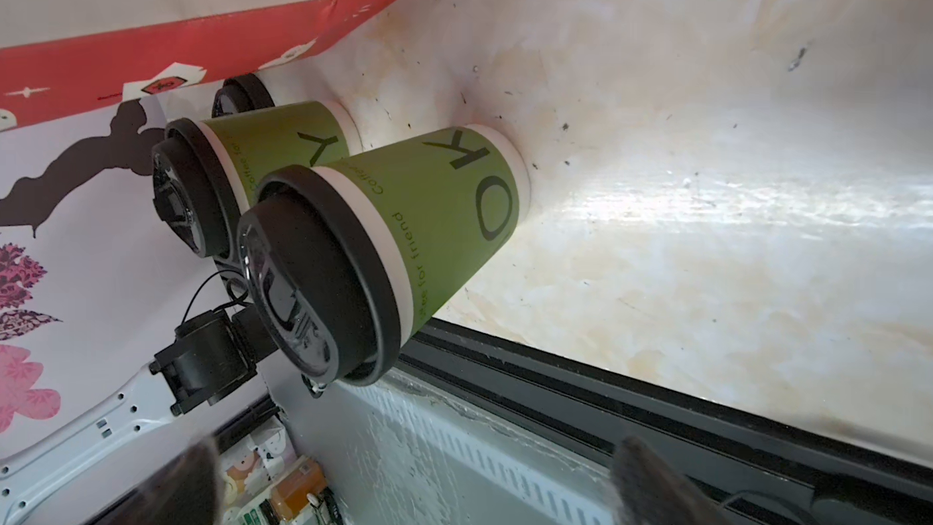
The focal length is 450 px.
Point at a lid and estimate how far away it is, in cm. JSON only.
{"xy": [321, 291], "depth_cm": 15.1}
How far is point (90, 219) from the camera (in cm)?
70.8
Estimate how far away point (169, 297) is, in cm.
78.4
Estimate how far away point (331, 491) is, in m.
0.794
